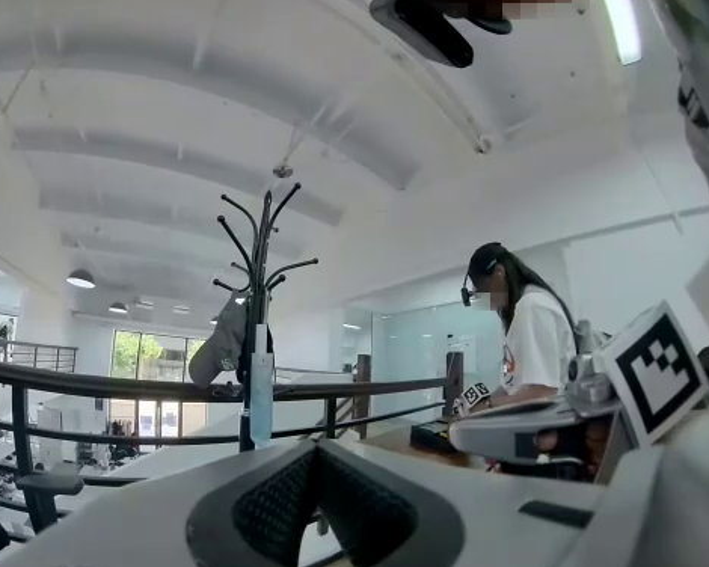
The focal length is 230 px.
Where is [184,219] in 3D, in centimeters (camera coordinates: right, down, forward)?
(-314.3, -136.1, 363.8)

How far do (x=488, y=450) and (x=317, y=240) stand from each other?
4.85 m

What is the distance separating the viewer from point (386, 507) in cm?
5.2

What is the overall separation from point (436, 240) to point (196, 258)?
489.8 cm

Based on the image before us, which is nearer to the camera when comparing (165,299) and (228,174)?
(228,174)

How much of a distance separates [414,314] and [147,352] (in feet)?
22.90

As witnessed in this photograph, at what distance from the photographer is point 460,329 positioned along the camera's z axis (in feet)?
13.48

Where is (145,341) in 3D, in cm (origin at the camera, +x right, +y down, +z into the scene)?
(-568.8, 138.8, 453.3)

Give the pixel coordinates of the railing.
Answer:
(59, 380)

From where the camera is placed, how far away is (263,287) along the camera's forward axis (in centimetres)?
68.8

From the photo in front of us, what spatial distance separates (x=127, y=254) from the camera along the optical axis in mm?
3606

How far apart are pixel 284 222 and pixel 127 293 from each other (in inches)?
184.12

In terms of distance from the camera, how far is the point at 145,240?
12.070ft

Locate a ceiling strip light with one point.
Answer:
(616, 14)

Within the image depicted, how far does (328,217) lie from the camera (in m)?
4.24

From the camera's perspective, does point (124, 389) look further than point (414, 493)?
Yes

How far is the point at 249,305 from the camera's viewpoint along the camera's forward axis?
65.4 cm

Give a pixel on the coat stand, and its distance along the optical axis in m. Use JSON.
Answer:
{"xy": [258, 312], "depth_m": 0.660}

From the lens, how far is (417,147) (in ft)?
9.13

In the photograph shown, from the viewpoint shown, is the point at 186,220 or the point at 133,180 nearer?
the point at 133,180
